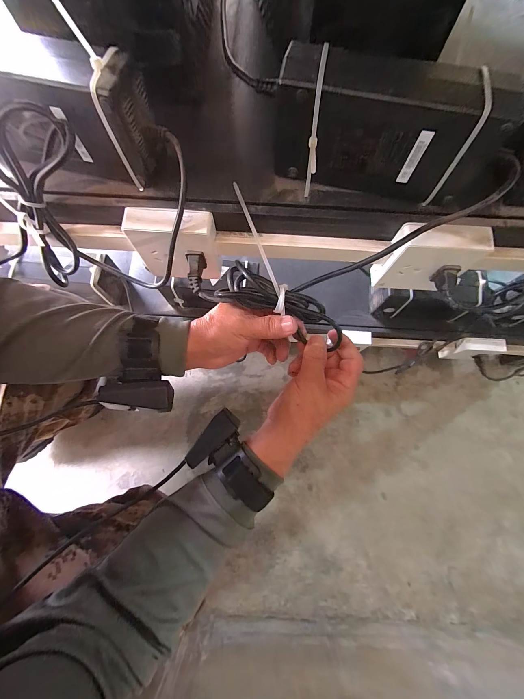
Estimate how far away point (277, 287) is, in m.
0.263
